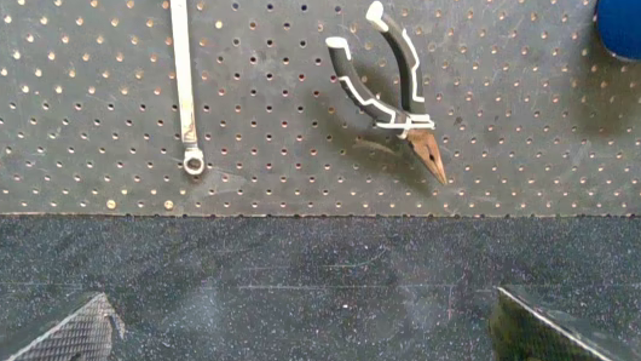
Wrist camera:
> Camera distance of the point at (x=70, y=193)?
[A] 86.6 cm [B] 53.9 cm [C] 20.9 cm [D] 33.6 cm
[D] 33.6 cm
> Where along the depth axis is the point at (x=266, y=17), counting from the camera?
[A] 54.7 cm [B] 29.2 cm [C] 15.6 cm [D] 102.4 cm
[B] 29.2 cm
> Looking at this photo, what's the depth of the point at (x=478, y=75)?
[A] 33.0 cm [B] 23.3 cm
[A] 33.0 cm
